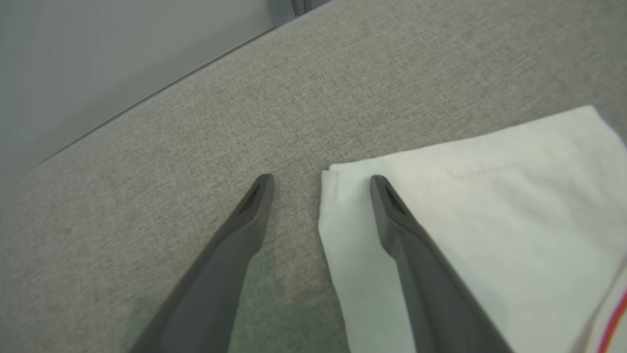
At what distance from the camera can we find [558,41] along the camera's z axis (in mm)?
117

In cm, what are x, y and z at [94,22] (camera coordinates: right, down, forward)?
(-28.3, -19.9, 29.0)

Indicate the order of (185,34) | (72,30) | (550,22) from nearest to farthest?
1. (550,22)
2. (72,30)
3. (185,34)

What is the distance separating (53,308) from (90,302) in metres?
0.021

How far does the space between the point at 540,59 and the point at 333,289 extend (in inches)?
5.92

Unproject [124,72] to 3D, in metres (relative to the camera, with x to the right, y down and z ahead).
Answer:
(-0.305, -0.168, 0.375)

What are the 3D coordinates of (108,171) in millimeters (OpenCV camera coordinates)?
(-105, -3, 121)

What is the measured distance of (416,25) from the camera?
128 mm

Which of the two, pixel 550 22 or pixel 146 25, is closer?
pixel 550 22

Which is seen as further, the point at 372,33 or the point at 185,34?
the point at 185,34

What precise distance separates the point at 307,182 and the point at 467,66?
0.099 meters

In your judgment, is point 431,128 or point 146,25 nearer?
point 431,128

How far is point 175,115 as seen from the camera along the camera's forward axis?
127mm

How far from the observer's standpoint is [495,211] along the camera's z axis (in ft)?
0.323

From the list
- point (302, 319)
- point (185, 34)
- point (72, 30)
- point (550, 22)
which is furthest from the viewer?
point (185, 34)

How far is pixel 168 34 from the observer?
1.167 ft

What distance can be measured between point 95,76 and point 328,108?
0.439 metres

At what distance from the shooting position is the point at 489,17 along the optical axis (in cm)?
12.5

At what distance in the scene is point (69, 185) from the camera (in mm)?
122

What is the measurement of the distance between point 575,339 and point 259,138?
0.507 feet

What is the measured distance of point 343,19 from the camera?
135 millimetres

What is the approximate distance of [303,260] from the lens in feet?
0.333

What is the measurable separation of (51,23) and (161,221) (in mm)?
358
